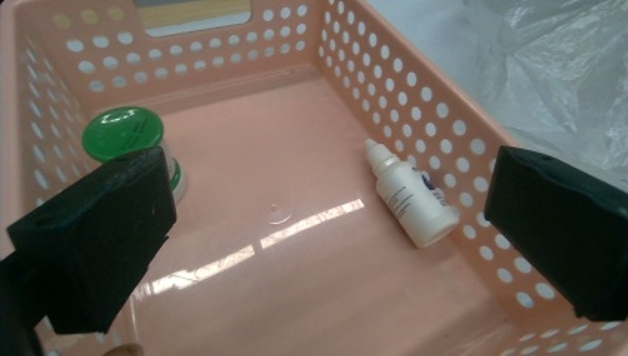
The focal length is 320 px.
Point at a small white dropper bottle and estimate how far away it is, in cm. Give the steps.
Pixel: (409, 196)
Edges: (372, 141), (442, 237)
Size in pixels = √((442 − 372)² + (237 − 141)²) = 119 px
Physical size ≈ 8.0 cm
Depth = focal length × physical size ÷ size in pixels = 320 × 8.0 ÷ 119 = 21.5 cm
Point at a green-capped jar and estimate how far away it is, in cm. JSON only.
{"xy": [128, 137], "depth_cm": 17.0}
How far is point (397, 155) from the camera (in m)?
0.24
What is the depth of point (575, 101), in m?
0.32
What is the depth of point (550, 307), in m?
0.16
